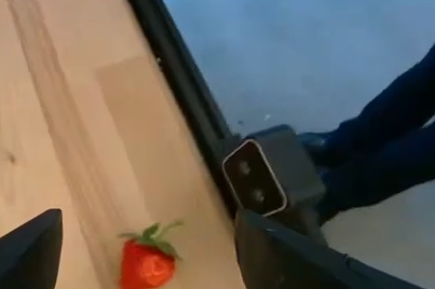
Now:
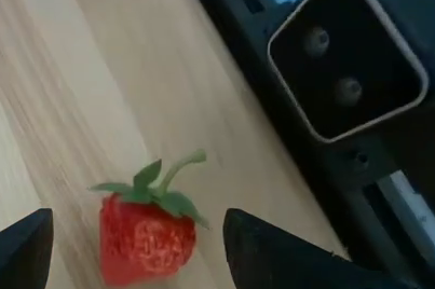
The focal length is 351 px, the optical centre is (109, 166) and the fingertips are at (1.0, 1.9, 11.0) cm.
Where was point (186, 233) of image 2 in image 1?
[170, 264]
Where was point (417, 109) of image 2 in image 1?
[283, 211]
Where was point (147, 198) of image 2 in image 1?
[150, 243]
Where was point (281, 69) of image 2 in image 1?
[228, 176]
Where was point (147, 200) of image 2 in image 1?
[150, 244]
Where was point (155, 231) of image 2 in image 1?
[154, 262]
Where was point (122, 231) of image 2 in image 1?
[136, 259]
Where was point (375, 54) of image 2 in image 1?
[267, 182]
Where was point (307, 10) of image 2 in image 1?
[239, 152]
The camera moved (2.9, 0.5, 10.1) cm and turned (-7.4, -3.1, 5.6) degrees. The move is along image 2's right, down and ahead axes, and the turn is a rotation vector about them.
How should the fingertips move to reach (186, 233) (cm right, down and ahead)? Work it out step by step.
Same point in image 1: (170, 264)
Lens distortion: small
Without the rotation = (170, 264) rotated by (7.4, 3.1, -5.6) degrees = (195, 210)
Disparity in y = 210 − 233 = -23 px
Pixels from centre = 210 − 166 = 44 px
Depth = (focal length × move down − pixels from centre × move ahead) ÷ disparity = (351 × 0.5 − 44 × 10.1) ÷ (-23) = (175.5 − 444.4) ÷ (-23) = -268.9 ÷ (-23) = 11.7 cm
Right of the camera = (x − centre x) × depth ÷ focal length = (186 − 109) × 11.7 ÷ 351 = 2.6 cm
Down from the camera = (y − centre y) × depth ÷ focal length = (233 − 166) × 11.7 ÷ 351 = 2.2 cm
Offset = (right, down, depth) − fingertips = (2.6, 2.2, 11.7) − (1.0, 1.9, 11.0) = (1.6, 0.3, 0.7) cm
If I closed now, would that point be between the fingertips? maybe
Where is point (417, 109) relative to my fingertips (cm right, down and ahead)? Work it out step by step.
Same point in image 1: (283, 211)
Lens distortion: small
Without the rotation = (283, 211) rotated by (7.4, 3.1, -5.6) degrees = (308, 148)
Disparity in x = 308 − 417 = -109 px
Pixels from centre = 308 − 109 = 199 px
Depth = (focal length × move right − pixels from centre × move ahead) ÷ disparity = (351 × 2.9 − 199 × 10.1) ÷ (-109) = (1017.9 − 2009.9) ÷ (-109) = -992 ÷ (-109) = 9.1 cm
Right of the camera = (x − centre x) × depth ÷ focal length = (417 − 109) × 9.1 ÷ 351 = 8.0 cm
Down from the camera = (y − centre y) × depth ÷ focal length = (109 − 166) × 9.1 ÷ 351 = -1.5 cm
Offset = (right, down, depth) − fingertips = (8.0, -1.5, 9.1) − (1.0, 1.9, 11.0) = (7.0, -3.4, -1.9) cm
If I closed now, would that point be between the fingertips? no
